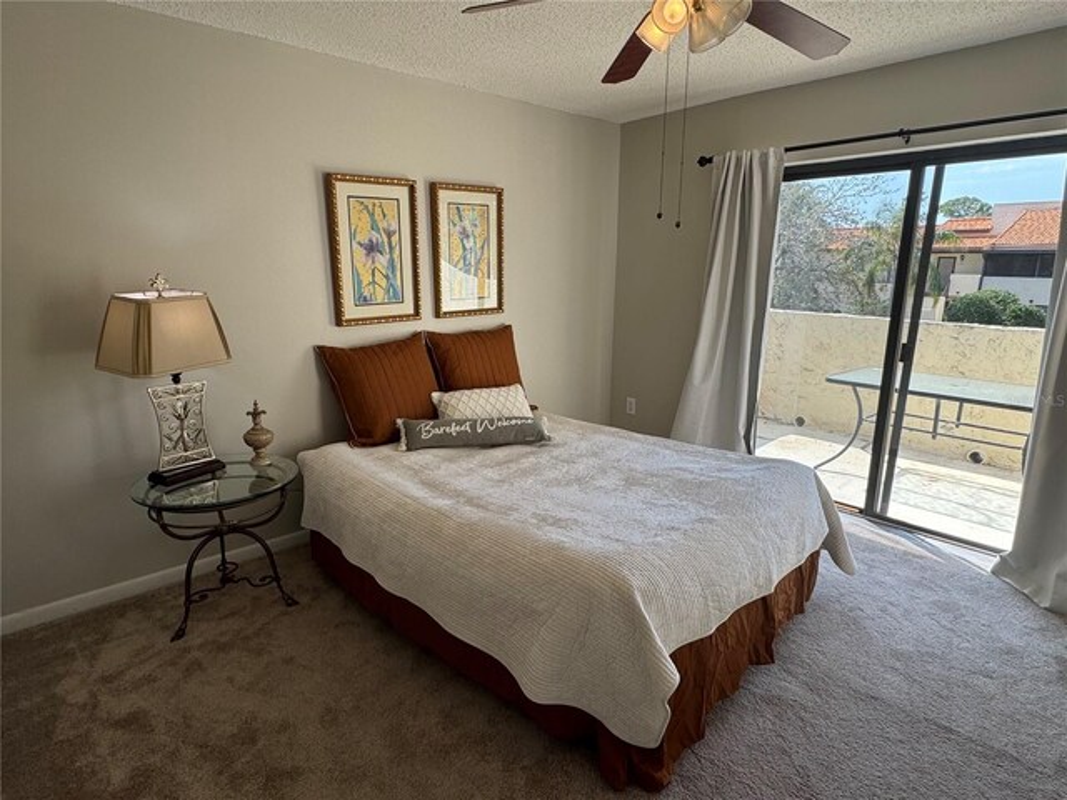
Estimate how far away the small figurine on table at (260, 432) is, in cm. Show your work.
Endpoints: (263, 408), (253, 465)
True size: about 25.7 cm
Size in pixels = sqrt((263 - 253)^2 + (465 - 408)^2) = 58 px
Focal length: about 570 px
Depth = focal length * true size / size in pixels = 570 * 25.7 / 58 = 252.6 cm
